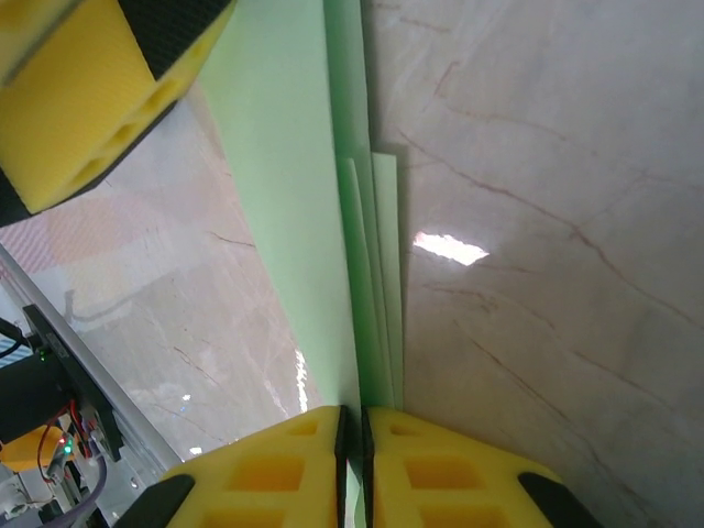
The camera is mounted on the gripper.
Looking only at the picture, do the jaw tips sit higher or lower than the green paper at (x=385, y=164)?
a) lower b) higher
a)
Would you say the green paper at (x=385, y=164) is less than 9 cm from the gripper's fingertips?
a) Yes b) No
a)
